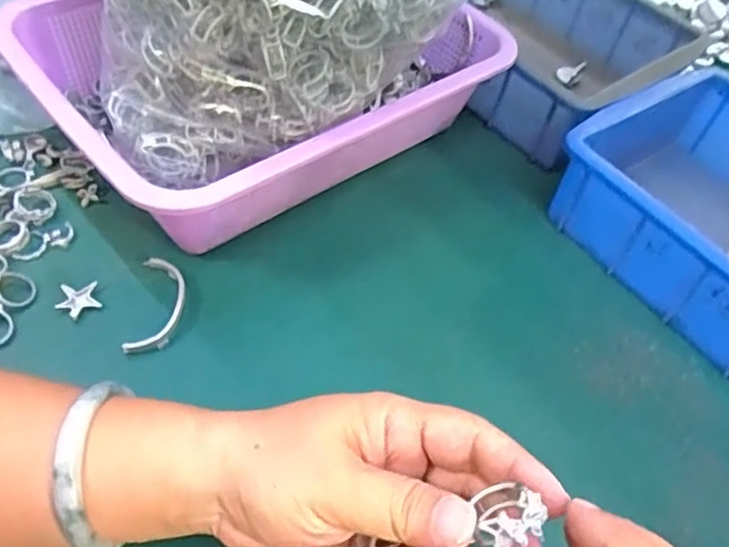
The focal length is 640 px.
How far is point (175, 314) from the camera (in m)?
0.370
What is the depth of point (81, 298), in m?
0.374
